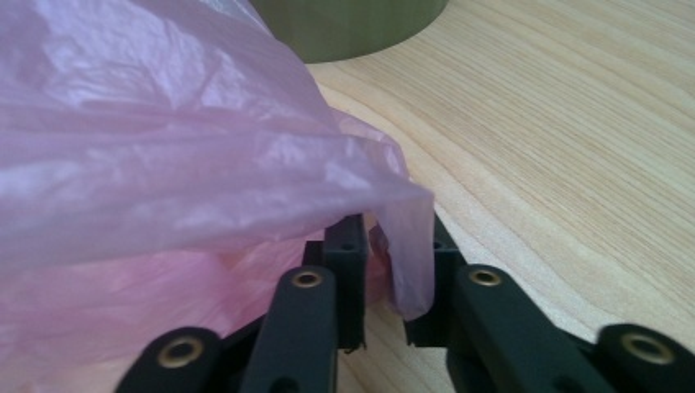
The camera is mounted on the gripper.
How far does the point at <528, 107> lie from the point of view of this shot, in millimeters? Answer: 151 millimeters.
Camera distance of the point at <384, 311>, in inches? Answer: 3.6 inches.
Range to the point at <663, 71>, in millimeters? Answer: 160 millimeters.
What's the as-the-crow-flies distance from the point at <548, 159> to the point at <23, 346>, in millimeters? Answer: 171 millimeters.
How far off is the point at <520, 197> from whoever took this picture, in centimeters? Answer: 12.8 centimeters.
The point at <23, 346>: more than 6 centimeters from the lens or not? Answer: Yes.
